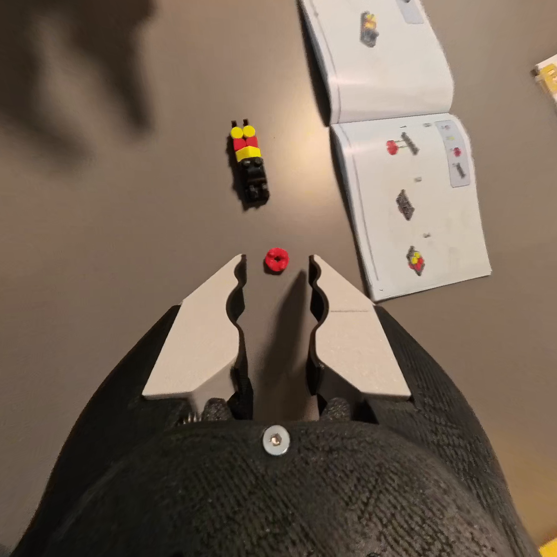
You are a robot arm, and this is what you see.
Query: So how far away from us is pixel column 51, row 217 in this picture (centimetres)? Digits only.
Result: 14.2
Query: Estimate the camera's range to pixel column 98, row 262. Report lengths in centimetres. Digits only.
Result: 14.3
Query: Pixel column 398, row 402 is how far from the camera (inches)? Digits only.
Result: 2.4
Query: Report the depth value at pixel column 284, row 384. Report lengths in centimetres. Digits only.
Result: 15.2
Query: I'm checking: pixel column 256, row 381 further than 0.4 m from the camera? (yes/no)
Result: No.
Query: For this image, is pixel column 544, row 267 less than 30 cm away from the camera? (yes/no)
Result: Yes.
